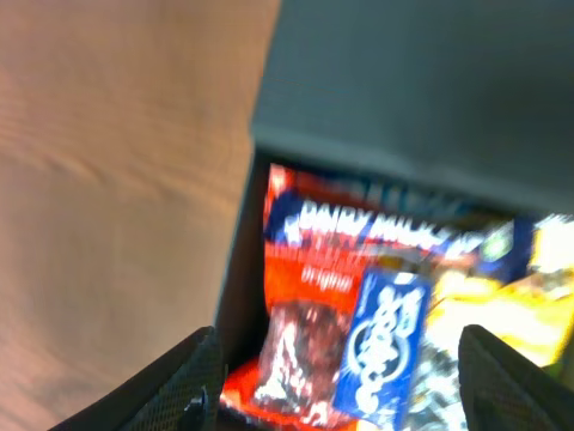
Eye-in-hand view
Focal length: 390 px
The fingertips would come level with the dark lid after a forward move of 115 mm.
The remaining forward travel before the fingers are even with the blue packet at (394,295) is 95 mm.
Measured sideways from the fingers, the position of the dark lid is 77 mm right.
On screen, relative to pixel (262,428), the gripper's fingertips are higher.
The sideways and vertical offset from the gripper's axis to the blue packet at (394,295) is 30 mm right and 51 mm down.
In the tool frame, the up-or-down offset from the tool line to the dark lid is 44 mm up.
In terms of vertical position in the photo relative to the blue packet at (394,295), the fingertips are further down.
